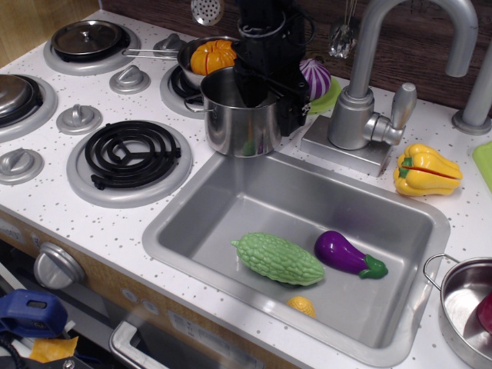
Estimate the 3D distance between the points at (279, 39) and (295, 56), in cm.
3.4
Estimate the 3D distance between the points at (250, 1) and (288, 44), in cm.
5.8
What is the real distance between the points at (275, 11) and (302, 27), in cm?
4.3
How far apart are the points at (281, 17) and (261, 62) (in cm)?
4.2
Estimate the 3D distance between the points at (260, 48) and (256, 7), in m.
0.039
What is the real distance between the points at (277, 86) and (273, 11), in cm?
8.4
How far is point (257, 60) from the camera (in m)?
0.412
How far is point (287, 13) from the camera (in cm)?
37.3
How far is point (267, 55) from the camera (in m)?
0.397
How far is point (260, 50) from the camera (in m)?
0.398
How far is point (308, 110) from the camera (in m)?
0.423
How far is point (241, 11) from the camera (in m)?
0.374
